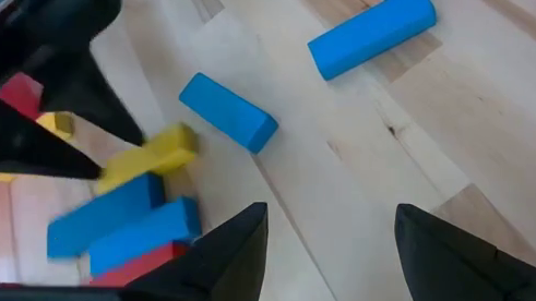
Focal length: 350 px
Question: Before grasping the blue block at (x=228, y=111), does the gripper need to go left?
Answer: yes

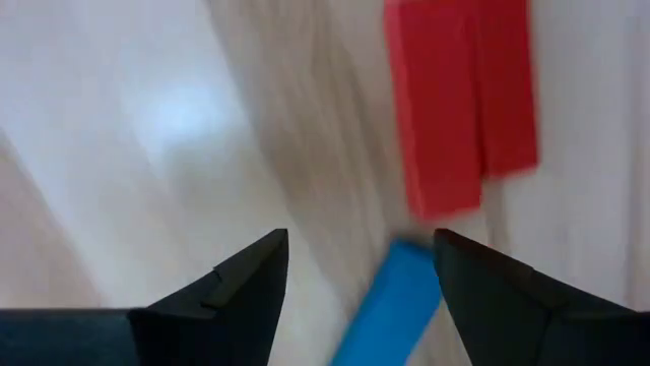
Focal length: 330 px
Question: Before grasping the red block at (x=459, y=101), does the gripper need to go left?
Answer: no

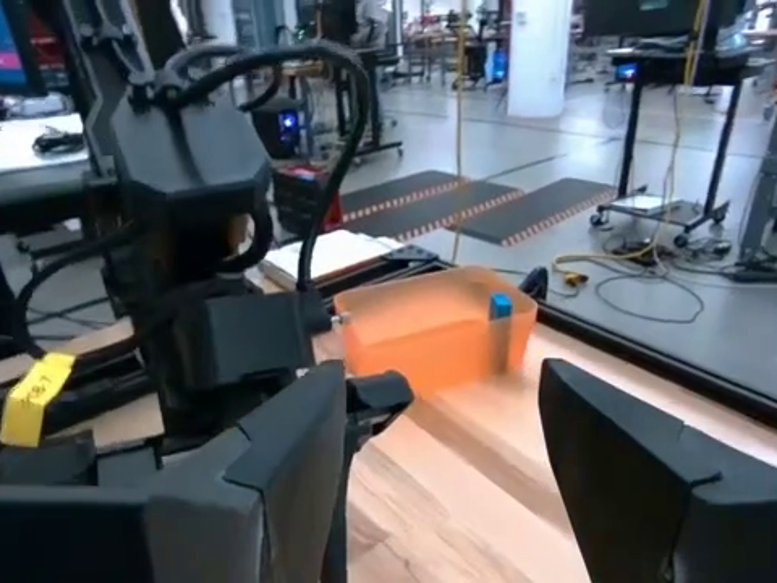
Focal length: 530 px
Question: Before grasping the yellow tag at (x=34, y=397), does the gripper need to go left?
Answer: yes

